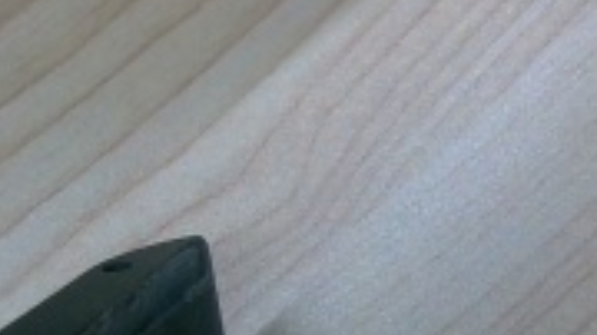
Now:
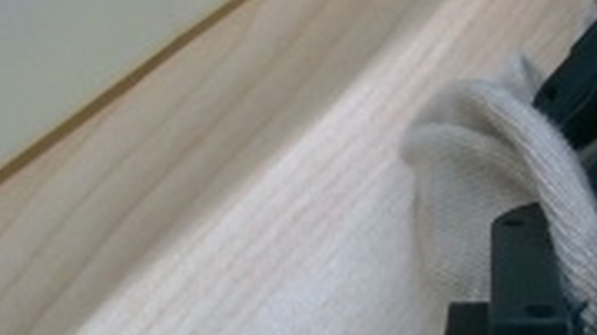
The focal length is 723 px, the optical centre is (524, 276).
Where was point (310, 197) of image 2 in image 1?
out of view
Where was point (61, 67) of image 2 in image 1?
out of view
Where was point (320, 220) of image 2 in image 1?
out of view
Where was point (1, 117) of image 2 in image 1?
out of view
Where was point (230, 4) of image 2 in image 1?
out of view
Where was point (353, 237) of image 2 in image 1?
out of view
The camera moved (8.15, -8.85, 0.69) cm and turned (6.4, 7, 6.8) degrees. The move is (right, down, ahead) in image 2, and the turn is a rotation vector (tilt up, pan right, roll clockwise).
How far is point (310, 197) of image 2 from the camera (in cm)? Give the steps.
In image 1: out of view, so can't triangulate
Depth by eye ≈ 16.3 cm
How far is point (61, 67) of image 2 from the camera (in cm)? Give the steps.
In image 1: out of view, so can't triangulate
Depth by eye ≈ 15.5 cm
